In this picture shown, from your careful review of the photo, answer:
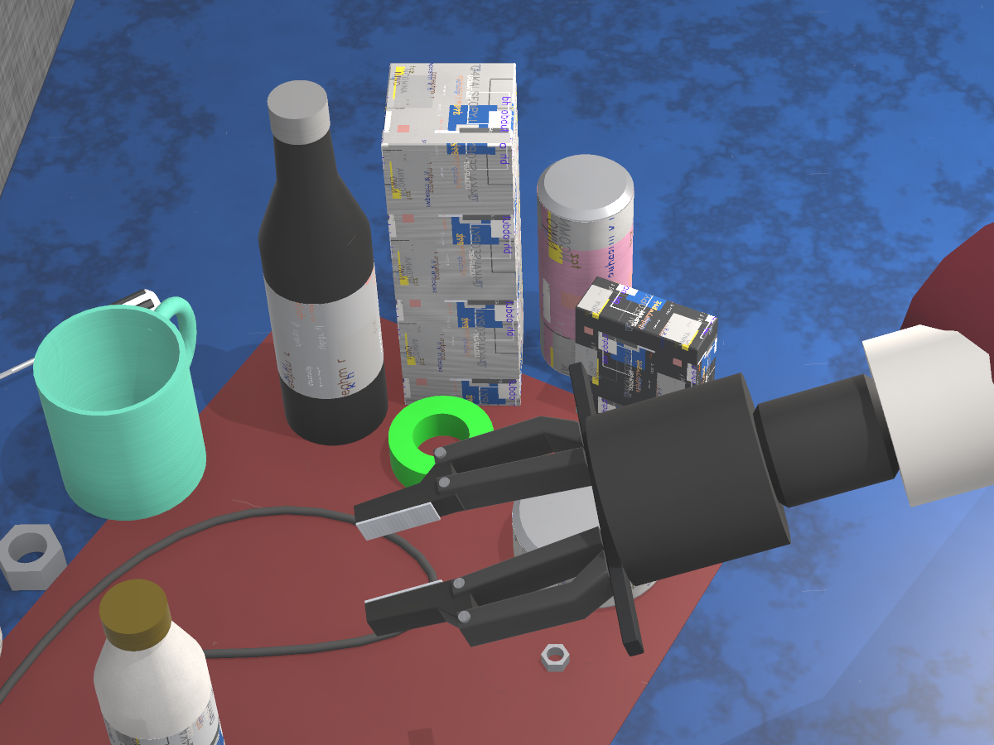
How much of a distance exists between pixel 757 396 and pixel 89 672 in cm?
40.8

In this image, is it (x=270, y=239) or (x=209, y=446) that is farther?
(x=209, y=446)

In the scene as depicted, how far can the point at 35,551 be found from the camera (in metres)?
1.187

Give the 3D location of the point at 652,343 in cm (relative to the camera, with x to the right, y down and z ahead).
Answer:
(8.4, -1.6, 116.8)

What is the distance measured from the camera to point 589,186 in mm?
1177

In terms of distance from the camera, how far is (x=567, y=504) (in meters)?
1.153

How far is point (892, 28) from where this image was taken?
1.472 meters

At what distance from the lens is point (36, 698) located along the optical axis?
3.680 ft

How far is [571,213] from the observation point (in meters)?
1.165

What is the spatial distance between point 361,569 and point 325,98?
26.0 centimetres

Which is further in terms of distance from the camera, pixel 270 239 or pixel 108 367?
pixel 108 367

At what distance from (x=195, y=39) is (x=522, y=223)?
29.3 centimetres

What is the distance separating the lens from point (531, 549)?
113.6cm

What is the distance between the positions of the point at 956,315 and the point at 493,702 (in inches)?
15.55

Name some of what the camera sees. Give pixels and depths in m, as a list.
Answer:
- box [640, 344]: 1.174 m

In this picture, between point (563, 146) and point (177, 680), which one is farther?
point (563, 146)

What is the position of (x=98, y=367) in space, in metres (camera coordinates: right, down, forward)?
(-0.224, -0.003, 1.217)

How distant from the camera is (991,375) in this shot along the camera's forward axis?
2.618ft
